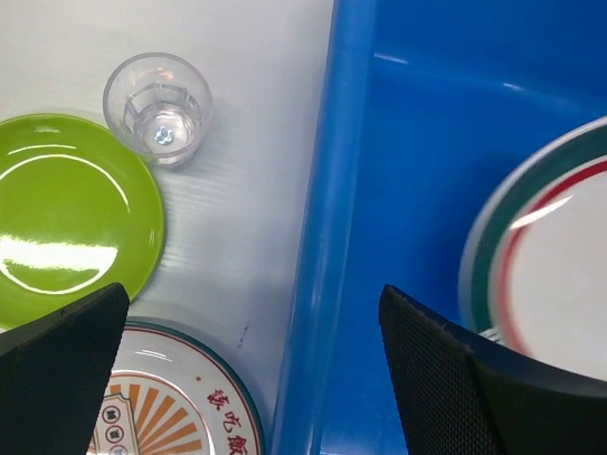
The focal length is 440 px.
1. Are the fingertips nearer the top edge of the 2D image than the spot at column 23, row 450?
yes
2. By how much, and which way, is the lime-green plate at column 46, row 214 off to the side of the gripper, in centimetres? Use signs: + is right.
-15.2
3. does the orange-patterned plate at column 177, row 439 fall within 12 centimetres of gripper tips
no
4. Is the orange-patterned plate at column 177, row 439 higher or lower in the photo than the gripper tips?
lower
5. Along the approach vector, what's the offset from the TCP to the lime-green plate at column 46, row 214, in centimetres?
12.8
